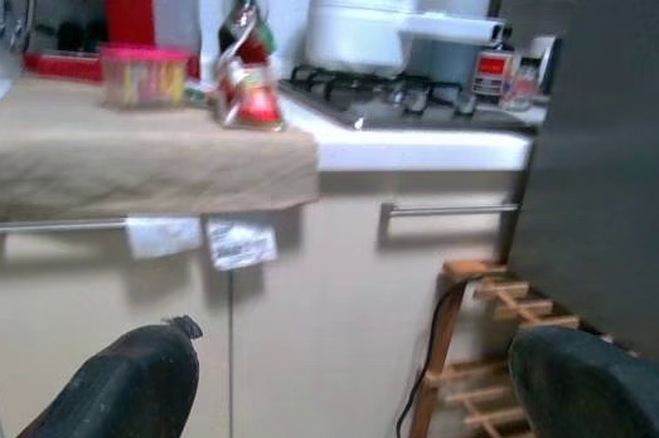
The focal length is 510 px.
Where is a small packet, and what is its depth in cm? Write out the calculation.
Pixel: (240, 244)
Endpoints: (209, 244), (275, 244)
Apparent size = 275 - 209 = 66 px
Actual size: about 7.5 cm
Depth = focal length * actual size / apparent size = 510 * 7.5 / 66 = 58.0 cm
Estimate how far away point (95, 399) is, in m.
0.068
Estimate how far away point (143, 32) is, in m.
0.775
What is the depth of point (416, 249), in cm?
68.1
